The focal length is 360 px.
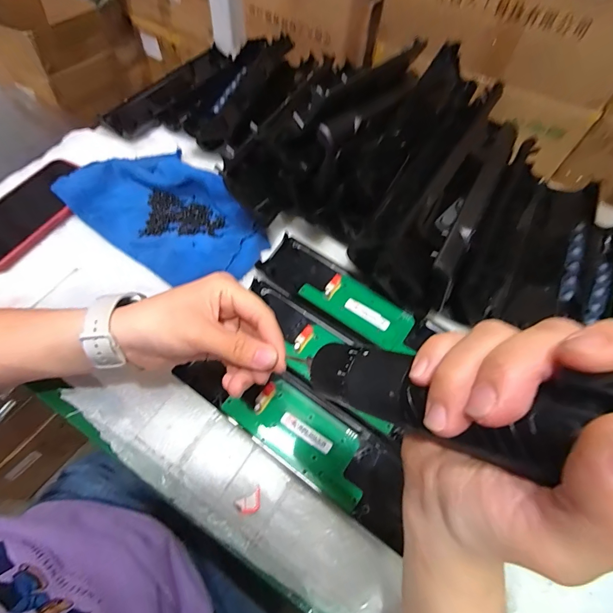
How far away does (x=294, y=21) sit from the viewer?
1213 mm

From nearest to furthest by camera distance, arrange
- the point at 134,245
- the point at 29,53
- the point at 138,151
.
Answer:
the point at 134,245, the point at 138,151, the point at 29,53

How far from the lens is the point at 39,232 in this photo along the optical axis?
1.306 feet

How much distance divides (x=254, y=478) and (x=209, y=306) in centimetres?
15.3

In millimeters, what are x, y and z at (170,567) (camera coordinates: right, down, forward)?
(-140, 268, 355)

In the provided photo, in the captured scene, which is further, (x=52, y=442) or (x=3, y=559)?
(x=52, y=442)

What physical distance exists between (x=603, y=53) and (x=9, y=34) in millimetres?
1646

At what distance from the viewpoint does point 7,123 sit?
1241 millimetres

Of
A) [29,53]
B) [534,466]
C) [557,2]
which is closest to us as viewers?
[534,466]

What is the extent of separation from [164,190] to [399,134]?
28.1 cm

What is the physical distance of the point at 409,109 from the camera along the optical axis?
1.380ft

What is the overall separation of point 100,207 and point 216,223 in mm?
139

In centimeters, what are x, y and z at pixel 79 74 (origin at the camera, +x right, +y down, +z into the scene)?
(-81.9, -83.0, 132.5)

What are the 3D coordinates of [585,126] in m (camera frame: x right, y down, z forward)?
(0.655, -0.421, 0.875)

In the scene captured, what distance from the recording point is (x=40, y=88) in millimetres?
1302

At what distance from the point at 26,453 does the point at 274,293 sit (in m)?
0.831

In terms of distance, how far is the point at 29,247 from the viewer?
39.3cm

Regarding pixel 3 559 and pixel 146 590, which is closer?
pixel 3 559

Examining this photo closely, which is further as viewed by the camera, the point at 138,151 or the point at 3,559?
the point at 138,151

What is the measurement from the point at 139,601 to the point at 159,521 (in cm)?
13.1

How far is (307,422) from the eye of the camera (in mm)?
314

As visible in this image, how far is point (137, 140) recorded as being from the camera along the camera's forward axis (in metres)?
0.501

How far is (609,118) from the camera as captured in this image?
84.8 cm
